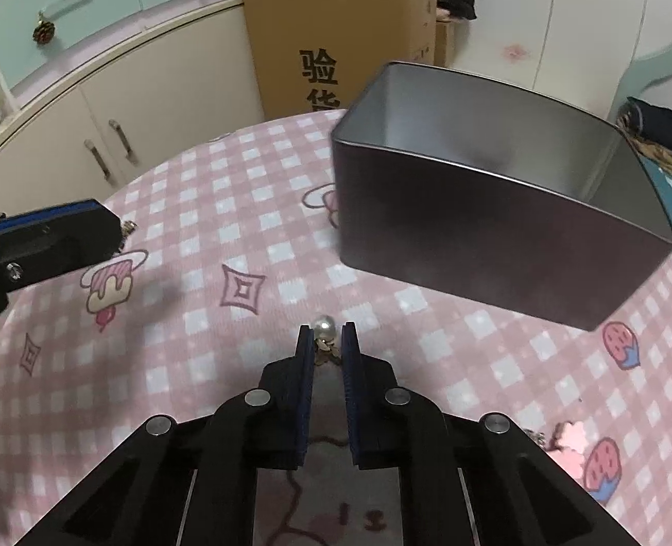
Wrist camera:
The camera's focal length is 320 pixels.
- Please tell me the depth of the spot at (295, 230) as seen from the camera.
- 6.6in
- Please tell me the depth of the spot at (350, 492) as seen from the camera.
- 3.8in
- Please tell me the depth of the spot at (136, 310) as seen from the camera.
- 5.7in
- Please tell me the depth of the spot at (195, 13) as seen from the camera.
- 20.5in
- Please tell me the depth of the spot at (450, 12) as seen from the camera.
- 30.2in
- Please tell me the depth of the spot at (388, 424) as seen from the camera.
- 2.9in
